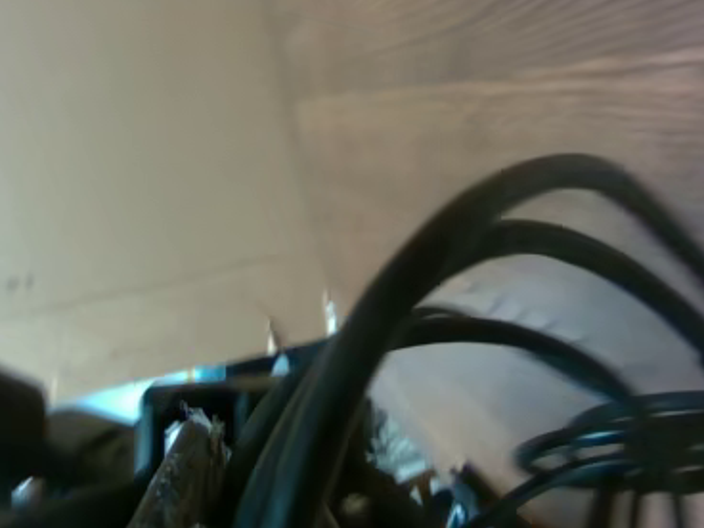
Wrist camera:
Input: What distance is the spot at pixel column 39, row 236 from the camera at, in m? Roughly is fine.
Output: 0.82 m
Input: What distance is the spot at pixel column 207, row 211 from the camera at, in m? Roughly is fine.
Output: 0.90 m
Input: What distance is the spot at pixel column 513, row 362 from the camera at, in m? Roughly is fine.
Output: 0.50 m
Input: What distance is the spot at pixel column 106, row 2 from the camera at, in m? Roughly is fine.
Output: 0.80 m
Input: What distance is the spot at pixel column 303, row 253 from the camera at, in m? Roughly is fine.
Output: 0.96 m
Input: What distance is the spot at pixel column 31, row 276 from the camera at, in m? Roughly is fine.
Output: 0.83 m
